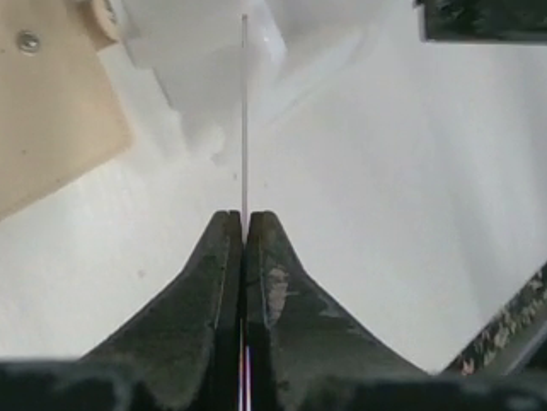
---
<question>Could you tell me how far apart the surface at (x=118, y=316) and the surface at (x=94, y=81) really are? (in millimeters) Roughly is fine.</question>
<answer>about 97 millimeters</answer>
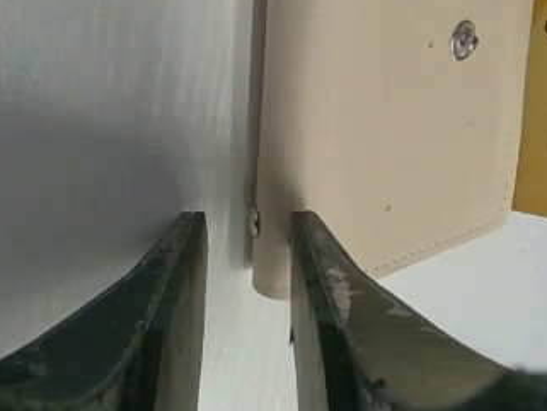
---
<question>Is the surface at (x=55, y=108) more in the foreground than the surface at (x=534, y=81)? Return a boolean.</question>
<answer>true</answer>
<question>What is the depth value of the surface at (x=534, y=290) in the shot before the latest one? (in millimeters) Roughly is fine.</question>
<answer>about 577 millimeters</answer>
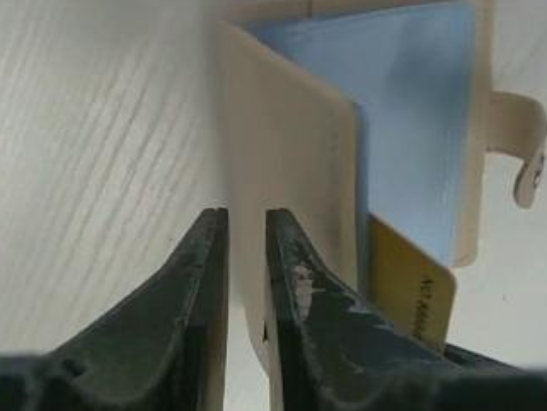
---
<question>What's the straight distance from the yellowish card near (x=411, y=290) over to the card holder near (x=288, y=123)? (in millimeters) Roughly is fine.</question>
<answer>about 48 millimeters</answer>
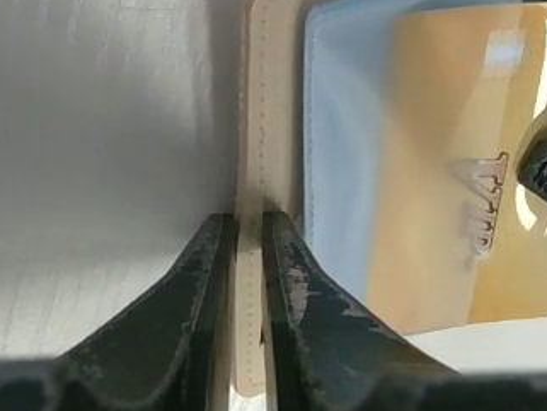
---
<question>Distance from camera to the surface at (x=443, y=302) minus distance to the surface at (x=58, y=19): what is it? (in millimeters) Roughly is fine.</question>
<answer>about 68 millimeters</answer>
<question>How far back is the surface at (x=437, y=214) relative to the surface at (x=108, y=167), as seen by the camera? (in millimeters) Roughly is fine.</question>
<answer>about 34 millimeters</answer>
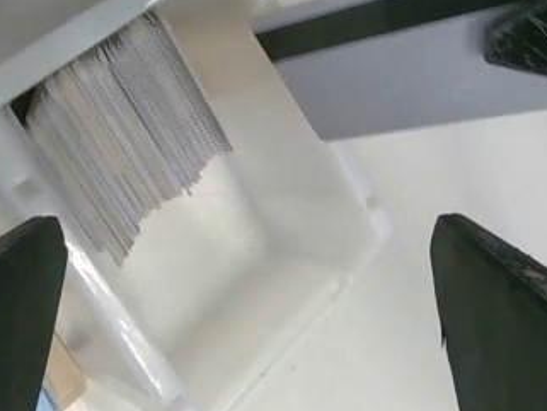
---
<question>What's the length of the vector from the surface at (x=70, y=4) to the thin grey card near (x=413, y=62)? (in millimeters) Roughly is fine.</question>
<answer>about 155 millimeters</answer>
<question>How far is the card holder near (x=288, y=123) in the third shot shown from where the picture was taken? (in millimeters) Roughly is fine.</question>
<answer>about 164 millimeters</answer>
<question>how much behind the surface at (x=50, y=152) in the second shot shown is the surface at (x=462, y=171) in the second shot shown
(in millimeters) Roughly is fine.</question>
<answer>about 56 millimeters</answer>
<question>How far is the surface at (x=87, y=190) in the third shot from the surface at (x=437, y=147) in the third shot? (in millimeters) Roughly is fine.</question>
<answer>about 108 millimeters</answer>
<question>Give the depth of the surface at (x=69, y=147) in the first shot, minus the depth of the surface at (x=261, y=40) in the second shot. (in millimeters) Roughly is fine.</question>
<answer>123 millimeters</answer>
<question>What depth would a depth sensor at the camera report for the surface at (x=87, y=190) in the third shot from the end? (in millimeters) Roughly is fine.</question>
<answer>about 205 millimeters</answer>
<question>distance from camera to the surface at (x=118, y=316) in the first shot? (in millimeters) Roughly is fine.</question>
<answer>about 305 millimeters</answer>
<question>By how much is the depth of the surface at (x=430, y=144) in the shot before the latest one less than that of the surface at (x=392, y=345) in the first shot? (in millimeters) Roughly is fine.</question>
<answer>288 millimeters</answer>
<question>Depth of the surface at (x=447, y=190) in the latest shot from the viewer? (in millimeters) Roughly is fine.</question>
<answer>about 450 millimeters</answer>
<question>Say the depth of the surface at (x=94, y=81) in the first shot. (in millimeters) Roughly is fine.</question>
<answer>about 278 millimeters</answer>
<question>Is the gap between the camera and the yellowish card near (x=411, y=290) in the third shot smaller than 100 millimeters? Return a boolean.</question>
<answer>false</answer>
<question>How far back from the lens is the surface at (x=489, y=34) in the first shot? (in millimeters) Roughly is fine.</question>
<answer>about 168 millimeters</answer>
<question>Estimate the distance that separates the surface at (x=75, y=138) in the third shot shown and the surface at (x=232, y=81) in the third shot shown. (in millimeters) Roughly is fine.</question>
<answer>about 45 millimeters</answer>
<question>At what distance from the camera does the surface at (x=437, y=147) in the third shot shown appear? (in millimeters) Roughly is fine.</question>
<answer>about 233 millimeters</answer>
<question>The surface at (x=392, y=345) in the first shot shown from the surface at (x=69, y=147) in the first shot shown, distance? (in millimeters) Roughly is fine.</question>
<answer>about 248 millimeters</answer>
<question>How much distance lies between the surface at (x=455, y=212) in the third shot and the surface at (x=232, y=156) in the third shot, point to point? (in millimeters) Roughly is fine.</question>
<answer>about 85 millimeters</answer>
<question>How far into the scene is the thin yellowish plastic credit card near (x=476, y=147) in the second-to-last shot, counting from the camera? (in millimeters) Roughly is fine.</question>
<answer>about 159 millimeters</answer>
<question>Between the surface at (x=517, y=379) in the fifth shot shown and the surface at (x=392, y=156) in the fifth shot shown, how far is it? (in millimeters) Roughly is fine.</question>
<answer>about 321 millimeters</answer>
